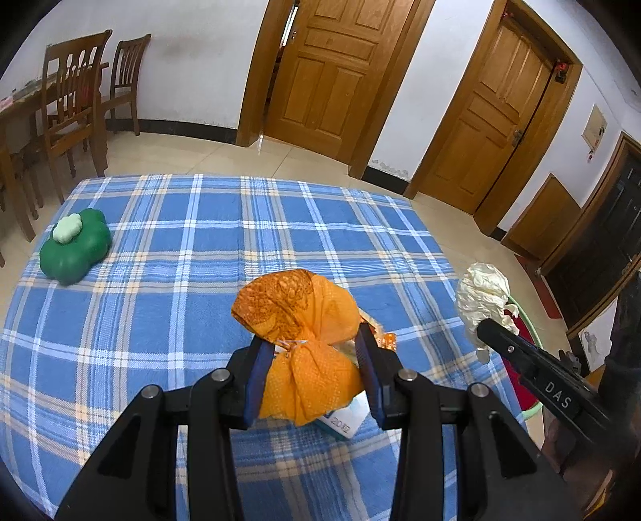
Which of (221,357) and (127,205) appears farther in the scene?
(127,205)

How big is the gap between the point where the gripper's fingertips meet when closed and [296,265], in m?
0.120

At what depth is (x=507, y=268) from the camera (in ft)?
5.284

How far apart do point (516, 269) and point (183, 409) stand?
2436 millimetres

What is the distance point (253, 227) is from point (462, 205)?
231.7 centimetres

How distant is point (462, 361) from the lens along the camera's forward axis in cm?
21.3

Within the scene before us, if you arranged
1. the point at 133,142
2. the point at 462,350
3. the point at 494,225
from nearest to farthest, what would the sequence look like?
the point at 462,350 → the point at 133,142 → the point at 494,225

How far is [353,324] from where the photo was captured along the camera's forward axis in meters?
0.110

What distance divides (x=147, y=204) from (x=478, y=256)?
1909 mm

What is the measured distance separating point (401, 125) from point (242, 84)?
1.128 meters

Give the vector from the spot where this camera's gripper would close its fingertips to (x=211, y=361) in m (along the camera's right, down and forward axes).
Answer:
(-0.077, 0.035, 0.027)

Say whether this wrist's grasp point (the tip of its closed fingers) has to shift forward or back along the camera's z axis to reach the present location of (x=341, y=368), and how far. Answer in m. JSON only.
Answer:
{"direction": "back", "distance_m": 0.035}

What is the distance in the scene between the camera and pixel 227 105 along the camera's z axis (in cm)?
142.2

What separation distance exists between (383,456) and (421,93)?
5.776 ft

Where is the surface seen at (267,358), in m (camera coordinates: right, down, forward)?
(-0.020, 0.038, 0.094)

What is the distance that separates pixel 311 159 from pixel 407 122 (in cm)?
76.9

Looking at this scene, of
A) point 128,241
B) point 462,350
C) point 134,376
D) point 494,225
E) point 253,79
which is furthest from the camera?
point 494,225

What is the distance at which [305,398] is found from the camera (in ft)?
0.286

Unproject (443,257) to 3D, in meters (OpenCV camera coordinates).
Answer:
(0.185, -0.011, 0.330)

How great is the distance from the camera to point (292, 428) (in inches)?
5.59

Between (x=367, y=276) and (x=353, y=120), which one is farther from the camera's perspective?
(x=353, y=120)

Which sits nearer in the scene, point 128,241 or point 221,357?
point 221,357

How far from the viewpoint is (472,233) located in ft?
5.860

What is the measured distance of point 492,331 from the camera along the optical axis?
149 millimetres

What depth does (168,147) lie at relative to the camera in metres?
1.429

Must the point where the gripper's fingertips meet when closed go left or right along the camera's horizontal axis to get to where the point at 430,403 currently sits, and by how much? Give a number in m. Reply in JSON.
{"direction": "right", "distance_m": 0.034}

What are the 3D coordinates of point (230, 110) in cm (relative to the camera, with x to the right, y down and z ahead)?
(-62.7, -112.0, 145.2)
